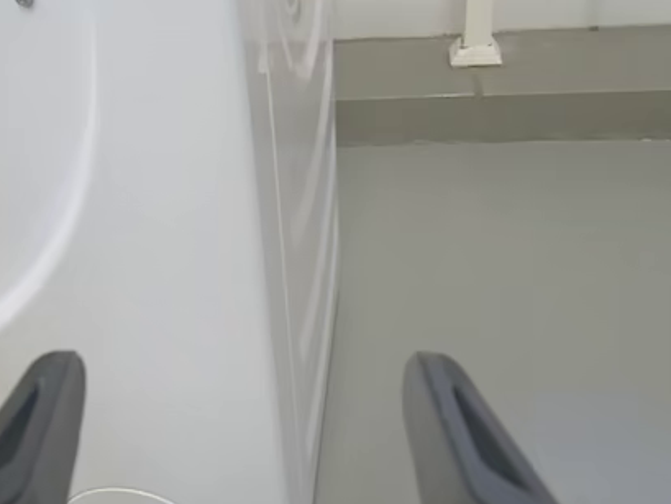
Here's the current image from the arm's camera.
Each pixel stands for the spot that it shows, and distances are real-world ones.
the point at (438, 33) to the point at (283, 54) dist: 31.6 inches.
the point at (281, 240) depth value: 15.8 inches.
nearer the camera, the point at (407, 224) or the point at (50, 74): The point at (50, 74).
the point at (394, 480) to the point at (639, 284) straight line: 13.7 inches.
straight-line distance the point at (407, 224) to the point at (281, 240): 21.7 inches.
